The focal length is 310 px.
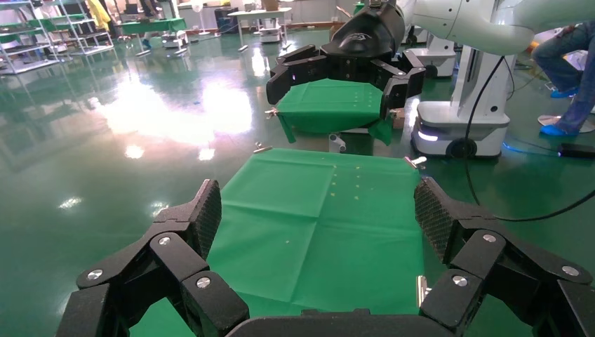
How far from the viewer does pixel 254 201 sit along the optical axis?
87.4 centimetres

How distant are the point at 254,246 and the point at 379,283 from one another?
0.976 ft

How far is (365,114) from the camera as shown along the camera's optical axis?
145.4cm

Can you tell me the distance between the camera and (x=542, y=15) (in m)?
0.481

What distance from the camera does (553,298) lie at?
0.287 feet

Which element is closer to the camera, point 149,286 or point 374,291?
point 149,286

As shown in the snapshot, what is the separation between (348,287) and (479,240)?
58.8 centimetres

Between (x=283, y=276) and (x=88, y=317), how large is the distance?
2.023ft

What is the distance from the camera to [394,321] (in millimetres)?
71

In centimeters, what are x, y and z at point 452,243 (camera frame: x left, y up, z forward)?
(-6.2, -2.9, 12.2)

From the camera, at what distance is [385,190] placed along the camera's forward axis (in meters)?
0.929

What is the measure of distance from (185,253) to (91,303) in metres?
0.028

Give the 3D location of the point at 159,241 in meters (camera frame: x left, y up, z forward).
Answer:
(0.049, -0.024, 0.107)

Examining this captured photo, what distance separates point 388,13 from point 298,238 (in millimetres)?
540

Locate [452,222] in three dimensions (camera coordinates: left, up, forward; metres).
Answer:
(-0.060, -0.020, 0.118)

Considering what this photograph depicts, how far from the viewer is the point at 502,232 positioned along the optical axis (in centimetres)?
10.8

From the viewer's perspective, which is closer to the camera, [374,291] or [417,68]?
[417,68]

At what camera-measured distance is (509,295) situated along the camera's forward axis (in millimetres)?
101

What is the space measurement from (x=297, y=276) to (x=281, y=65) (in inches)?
19.02

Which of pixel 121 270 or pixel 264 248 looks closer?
pixel 121 270

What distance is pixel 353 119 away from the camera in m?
1.469

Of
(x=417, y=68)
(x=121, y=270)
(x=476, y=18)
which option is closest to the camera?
(x=121, y=270)

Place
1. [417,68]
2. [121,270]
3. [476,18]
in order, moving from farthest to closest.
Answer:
[476,18] → [417,68] → [121,270]
